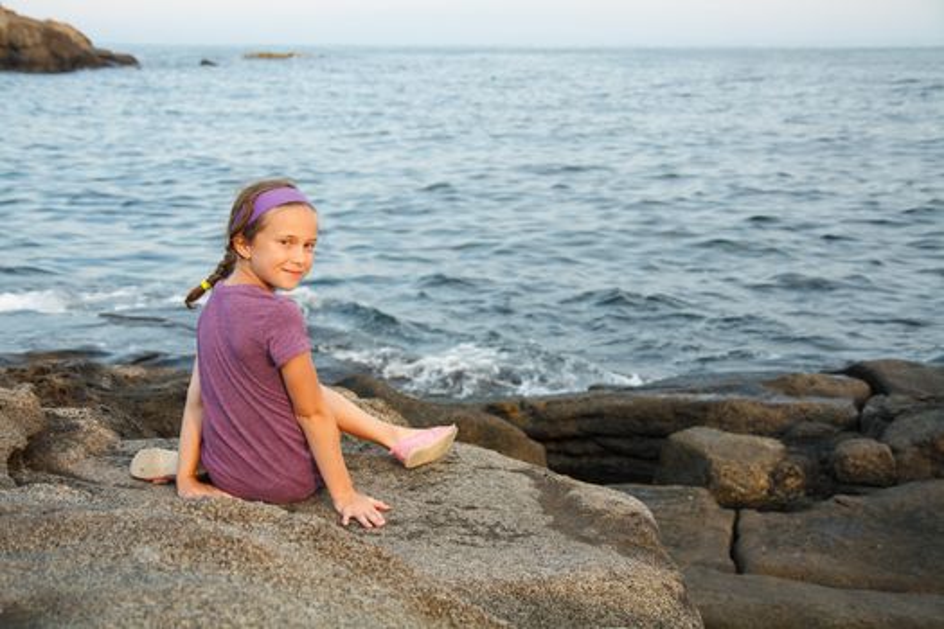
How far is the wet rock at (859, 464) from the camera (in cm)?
593.0
